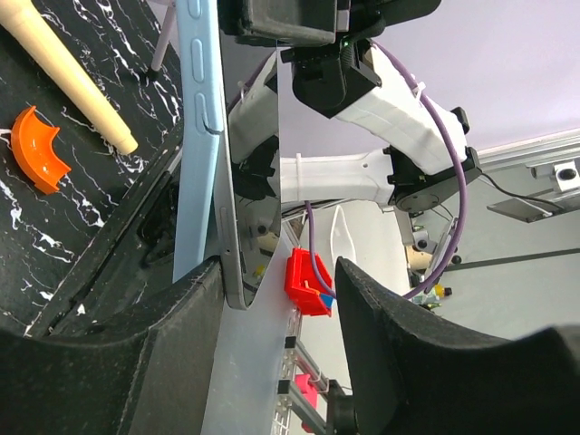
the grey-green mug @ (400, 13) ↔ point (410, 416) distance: No grey-green mug visible
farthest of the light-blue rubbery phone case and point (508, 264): Point (508, 264)
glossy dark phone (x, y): (249, 181)
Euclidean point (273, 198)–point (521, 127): 0.735 meters
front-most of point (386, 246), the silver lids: Not in frame
